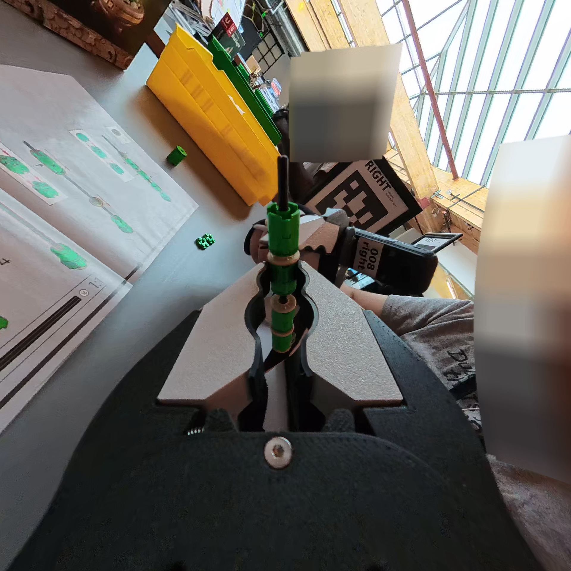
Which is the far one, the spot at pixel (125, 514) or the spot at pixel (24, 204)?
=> spot at pixel (24, 204)
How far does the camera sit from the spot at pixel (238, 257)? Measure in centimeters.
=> 36.3
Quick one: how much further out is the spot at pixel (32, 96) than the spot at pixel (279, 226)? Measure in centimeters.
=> 8.7
